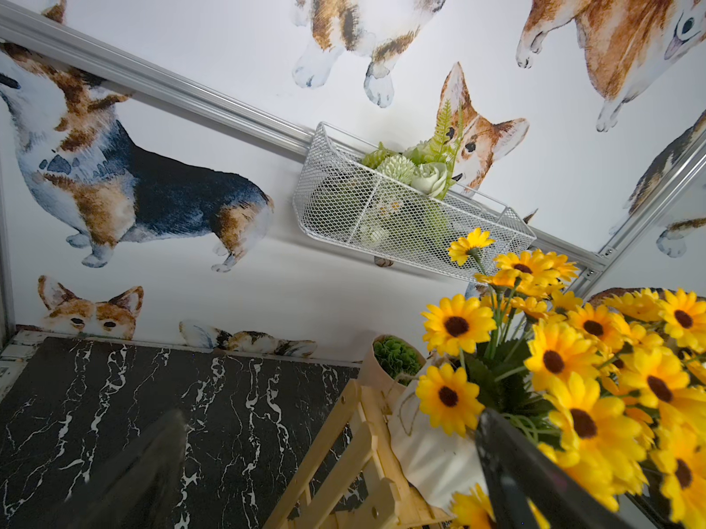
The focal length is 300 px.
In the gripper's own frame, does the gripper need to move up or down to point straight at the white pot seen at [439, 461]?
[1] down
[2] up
[1]
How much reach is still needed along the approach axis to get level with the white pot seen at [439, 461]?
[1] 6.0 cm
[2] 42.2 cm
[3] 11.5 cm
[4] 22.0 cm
[1]
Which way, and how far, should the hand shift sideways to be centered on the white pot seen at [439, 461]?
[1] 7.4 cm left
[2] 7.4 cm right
[2]
